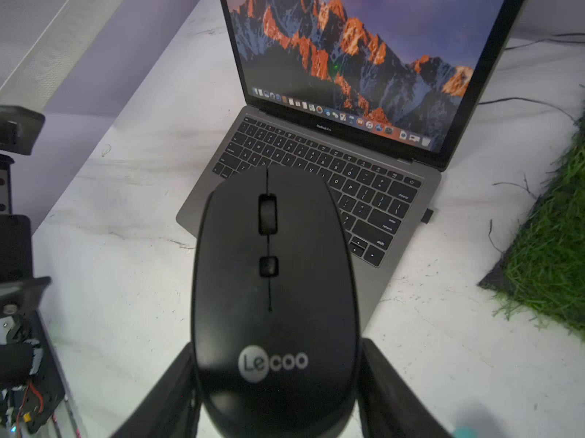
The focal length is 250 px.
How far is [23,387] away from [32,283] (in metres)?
0.43

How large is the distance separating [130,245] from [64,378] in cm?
21.6

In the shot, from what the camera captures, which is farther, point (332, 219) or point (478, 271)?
point (478, 271)

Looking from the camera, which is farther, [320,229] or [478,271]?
[478,271]

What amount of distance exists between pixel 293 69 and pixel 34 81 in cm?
40.8

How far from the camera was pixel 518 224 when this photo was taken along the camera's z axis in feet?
0.82

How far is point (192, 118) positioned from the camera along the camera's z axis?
1.474 feet

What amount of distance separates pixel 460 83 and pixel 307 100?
16.6cm

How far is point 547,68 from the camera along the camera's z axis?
281mm

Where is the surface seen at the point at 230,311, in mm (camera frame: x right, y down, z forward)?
(-20, 27, 77)

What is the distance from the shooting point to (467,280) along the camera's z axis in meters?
0.25

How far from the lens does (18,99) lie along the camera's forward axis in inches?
13.68

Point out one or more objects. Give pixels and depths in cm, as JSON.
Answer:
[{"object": "wireless mouse receiver", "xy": [427, 216], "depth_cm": 27.0}, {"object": "black mouse", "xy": [271, 284], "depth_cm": 8.0}]

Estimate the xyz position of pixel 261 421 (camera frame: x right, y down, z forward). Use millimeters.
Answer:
(-9, 53, 70)

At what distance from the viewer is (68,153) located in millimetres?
541

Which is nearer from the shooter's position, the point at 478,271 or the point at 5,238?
the point at 5,238

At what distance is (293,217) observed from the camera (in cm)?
9.2

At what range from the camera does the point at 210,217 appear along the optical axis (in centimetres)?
9.0
